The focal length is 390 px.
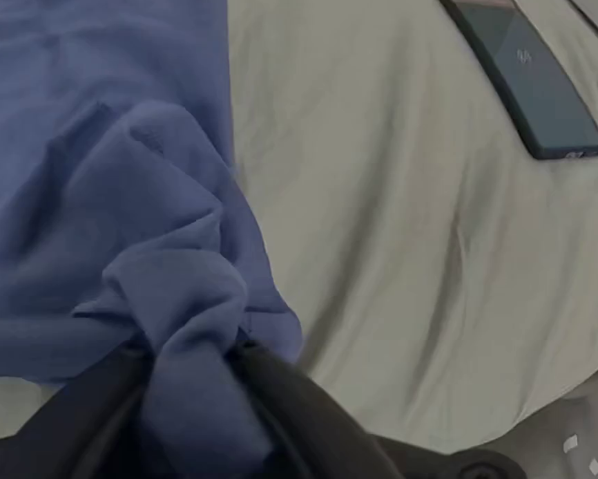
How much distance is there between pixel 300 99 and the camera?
195mm

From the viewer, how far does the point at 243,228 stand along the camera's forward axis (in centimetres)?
15.4

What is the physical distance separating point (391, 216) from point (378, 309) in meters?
0.042

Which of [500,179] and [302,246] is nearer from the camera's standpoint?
[302,246]

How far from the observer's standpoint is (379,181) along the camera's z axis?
18.5 cm

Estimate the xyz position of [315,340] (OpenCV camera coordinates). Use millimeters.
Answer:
(8, 40, 155)

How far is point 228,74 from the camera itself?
184mm

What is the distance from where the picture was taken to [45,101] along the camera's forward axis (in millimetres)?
155

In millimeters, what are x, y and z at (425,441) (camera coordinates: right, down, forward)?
(56, 83, 149)

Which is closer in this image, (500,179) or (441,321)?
(441,321)

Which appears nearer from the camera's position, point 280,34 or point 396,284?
point 396,284

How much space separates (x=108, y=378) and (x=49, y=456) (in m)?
0.027

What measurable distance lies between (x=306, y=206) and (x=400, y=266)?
4.9cm

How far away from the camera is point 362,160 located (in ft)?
0.615

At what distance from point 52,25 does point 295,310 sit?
0.206 meters

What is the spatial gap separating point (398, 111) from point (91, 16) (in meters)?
0.183

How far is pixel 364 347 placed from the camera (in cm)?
15.8

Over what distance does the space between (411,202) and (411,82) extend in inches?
3.15

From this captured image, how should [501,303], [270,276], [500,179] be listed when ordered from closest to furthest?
[270,276], [501,303], [500,179]

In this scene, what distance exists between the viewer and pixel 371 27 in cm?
22.9

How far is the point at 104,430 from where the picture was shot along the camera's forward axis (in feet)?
0.208

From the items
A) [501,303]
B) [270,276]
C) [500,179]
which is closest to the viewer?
[270,276]

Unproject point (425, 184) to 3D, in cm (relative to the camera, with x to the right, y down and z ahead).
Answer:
(6.3, -2.4, 18.9)
